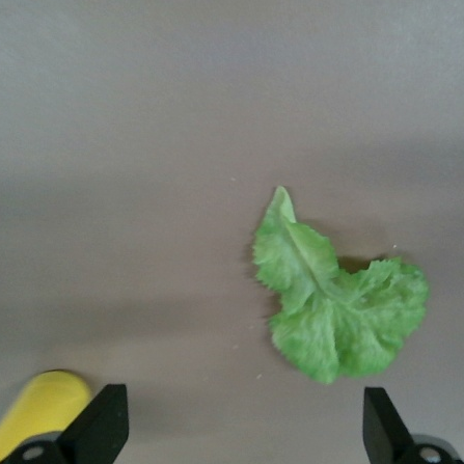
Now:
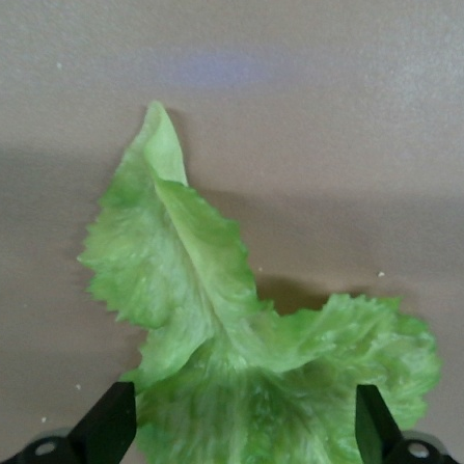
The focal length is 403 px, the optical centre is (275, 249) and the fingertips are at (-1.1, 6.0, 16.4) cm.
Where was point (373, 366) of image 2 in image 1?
[393, 293]
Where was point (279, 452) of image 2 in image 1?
[353, 344]
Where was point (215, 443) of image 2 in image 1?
[322, 343]
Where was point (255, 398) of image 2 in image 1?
[338, 319]
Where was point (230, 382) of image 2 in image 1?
[325, 312]
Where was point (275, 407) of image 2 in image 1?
[348, 322]
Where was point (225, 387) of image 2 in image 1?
[323, 315]
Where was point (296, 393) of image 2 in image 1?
[358, 312]
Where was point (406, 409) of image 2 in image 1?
[414, 312]
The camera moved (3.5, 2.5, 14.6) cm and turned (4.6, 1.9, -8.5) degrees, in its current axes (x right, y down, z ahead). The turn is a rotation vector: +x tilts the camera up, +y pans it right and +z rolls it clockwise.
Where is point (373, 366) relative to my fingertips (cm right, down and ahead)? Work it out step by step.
In image 1: (393, 293)
Lens distortion: small
With the camera's turn undone = (393, 293) rotated by (-4.6, -1.9, 8.5) degrees = (370, 342)
Shift in y = 342 - 366 = -24 px
Pixels from centre = 342 - 249 = 93 px
Depth = (focal length * move down - pixels from centre * move ahead) / shift = (403 * 2.5 - 93 * 14.6) / (-24) = (1007.5 - 1357.8) / (-24) = -350.3 / (-24) = 14.6 cm
Right of the camera = (x - centre x) * depth / focal length = (373 - 275) * 14.6 / 403 = 3.6 cm
Down from the camera = (y - centre y) * depth / focal length = (366 - 249) * 14.6 / 403 = 4.2 cm
Offset = (right, down, depth) - fingertips = (3.6, 4.2, 14.6) - (-1.1, 6.0, 16.4) = (4.7, -1.8, -1.8) cm
Between the fingers? no
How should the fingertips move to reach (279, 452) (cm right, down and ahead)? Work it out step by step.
In image 1: (353, 344)
Lens distortion: small
With the camera's turn undone = (353, 344) rotated by (-4.6, -1.9, 8.5) degrees = (323, 388)
Shift in y = 388 - 452 = -64 px
Pixels from centre = 388 - 249 = 139 px
Depth = (focal length * move down - pixels from centre * move ahead) / shift = (403 * 2.5 - 139 * 14.6) / (-64) = (1007.5 - 2029.4) / (-64) = -1021.9 / (-64) = 16.0 cm
Right of the camera = (x - centre x) * depth / focal length = (279 - 275) * 16.0 / 403 = 0.2 cm
Down from the camera = (y - centre y) * depth / focal length = (452 - 249) * 16.0 / 403 = 8.1 cm
Offset = (right, down, depth) - fingertips = (0.2, 8.1, 16.0) - (-1.1, 6.0, 16.4) = (1.3, 2.1, -0.4) cm
Between the fingers? no
